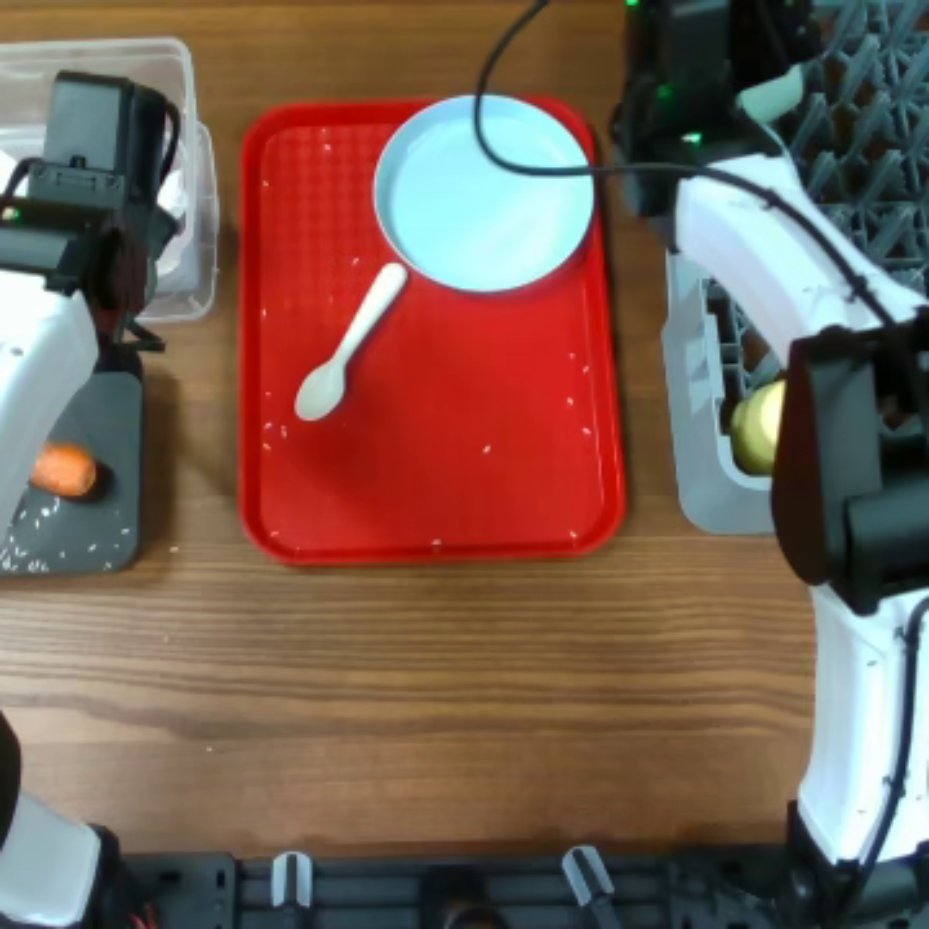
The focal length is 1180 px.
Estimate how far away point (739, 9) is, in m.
0.787
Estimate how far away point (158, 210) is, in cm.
75.2
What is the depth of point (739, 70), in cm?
80.6
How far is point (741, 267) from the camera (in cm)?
64.0
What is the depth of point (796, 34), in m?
0.802
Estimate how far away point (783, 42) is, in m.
0.799
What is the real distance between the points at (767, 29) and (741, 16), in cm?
1.9
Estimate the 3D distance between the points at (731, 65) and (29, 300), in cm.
51.2
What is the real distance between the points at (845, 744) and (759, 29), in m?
0.469
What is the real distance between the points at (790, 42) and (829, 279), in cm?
30.3
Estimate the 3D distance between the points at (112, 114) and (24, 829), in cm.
35.9
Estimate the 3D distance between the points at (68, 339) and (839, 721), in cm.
44.5
